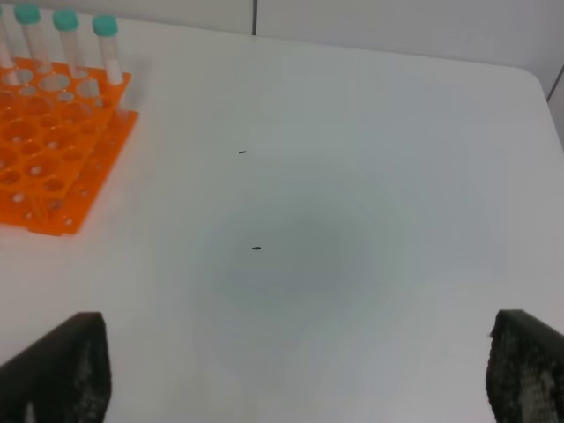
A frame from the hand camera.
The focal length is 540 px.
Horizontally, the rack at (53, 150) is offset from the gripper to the left.
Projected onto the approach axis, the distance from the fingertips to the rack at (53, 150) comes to 344 mm.
